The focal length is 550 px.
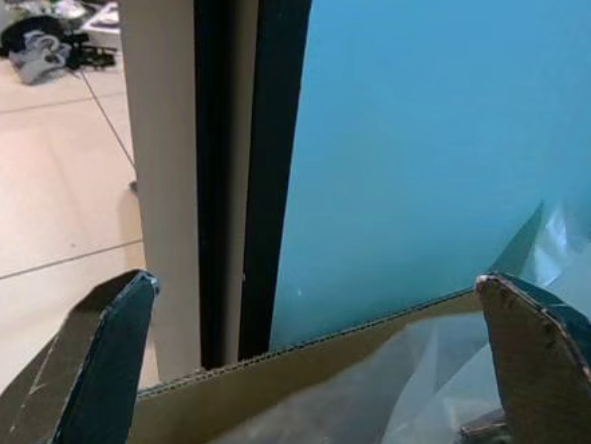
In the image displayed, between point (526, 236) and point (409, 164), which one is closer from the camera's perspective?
point (409, 164)

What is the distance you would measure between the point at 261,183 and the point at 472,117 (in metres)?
0.151

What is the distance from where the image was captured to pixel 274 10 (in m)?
0.246

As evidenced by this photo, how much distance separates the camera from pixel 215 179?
0.345 meters

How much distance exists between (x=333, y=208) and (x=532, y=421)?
26.9 cm

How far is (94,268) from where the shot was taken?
976 mm

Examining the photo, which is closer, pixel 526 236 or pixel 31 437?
pixel 31 437

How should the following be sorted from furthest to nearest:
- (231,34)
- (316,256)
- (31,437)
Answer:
(316,256) → (231,34) → (31,437)

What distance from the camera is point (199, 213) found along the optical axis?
0.365 metres

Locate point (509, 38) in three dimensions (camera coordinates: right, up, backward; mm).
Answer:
(128, 109, -332)

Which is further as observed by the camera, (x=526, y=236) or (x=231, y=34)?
(x=526, y=236)

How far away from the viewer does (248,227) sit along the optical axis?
327 mm

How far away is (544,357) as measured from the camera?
3.32 inches

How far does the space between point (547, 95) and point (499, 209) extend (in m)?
0.102

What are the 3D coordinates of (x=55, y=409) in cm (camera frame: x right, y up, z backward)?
(-3.0, -2.4, -6.9)

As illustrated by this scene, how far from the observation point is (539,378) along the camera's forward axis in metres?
0.085

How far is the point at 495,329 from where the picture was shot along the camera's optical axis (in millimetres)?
102

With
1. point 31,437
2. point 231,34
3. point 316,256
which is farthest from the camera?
point 316,256

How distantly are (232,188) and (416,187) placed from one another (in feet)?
0.432

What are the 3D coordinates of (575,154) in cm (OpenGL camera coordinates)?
(22.9, 5.4, -45.5)

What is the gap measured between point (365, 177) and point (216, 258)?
11.8 centimetres

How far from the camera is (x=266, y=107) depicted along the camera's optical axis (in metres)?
0.278

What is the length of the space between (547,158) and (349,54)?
23.7 cm
